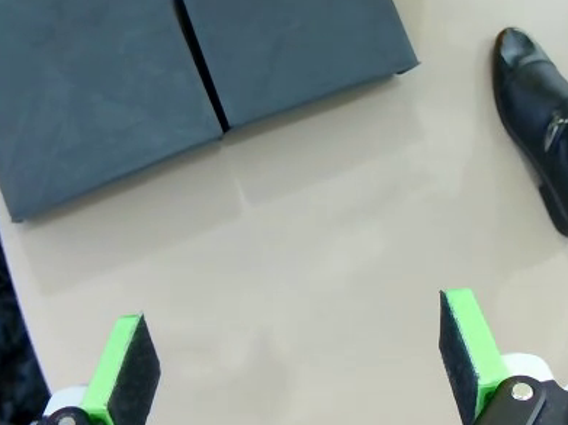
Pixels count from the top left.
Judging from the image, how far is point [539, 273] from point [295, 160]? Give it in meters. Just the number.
0.304
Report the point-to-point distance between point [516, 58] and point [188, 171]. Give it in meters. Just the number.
0.410
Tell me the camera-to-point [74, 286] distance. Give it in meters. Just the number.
0.490
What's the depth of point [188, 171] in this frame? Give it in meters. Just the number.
0.532
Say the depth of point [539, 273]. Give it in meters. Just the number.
0.548
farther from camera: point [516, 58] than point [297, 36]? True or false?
True
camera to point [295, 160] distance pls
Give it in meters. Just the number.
0.548
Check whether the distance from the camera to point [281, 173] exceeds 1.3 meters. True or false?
False
